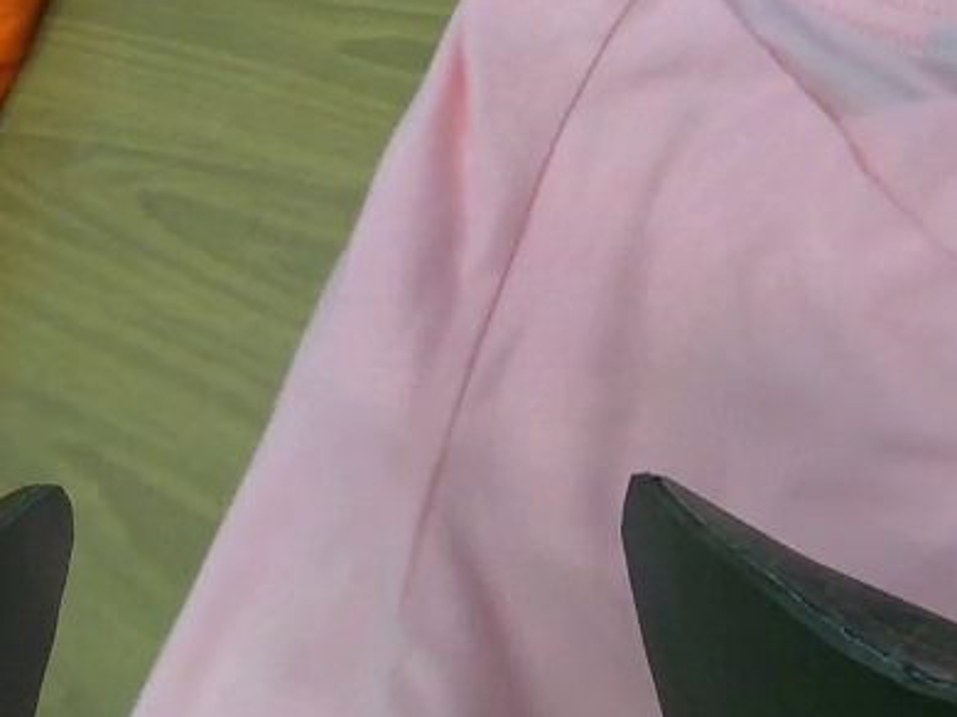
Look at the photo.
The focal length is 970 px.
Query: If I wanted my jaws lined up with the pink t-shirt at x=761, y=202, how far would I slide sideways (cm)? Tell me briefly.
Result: That's 9 centimetres to the right.
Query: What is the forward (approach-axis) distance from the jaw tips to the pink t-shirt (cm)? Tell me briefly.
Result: Approx. 9 centimetres.
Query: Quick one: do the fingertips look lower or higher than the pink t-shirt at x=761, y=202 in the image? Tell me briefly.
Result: In the image, the fingertips appear lower than the pink t-shirt at x=761, y=202.
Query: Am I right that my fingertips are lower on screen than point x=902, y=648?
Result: No.
